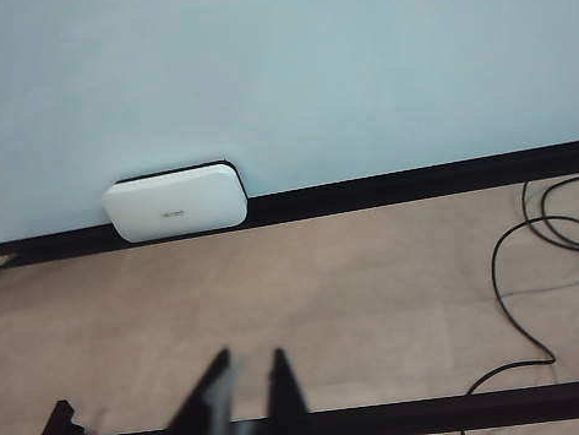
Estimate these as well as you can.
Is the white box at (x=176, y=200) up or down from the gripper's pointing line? Down.
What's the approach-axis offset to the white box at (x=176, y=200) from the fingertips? About 33.5 cm.
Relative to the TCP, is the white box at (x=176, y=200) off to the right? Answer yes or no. No.
